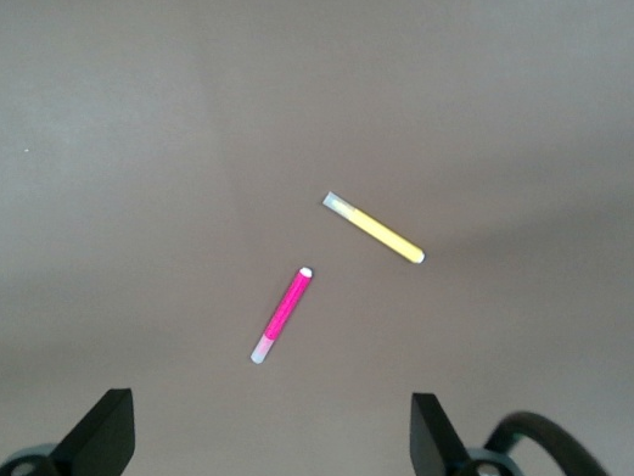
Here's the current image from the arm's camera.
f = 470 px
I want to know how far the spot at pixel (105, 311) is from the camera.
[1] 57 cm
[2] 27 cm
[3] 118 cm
[1]
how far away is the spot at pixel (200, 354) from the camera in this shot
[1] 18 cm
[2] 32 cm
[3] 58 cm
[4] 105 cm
[3]
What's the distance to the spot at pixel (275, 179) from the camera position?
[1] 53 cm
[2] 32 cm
[1]
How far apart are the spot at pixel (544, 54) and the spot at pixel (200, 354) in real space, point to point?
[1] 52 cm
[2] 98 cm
[1]
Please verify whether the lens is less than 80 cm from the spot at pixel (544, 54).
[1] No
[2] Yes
[2]
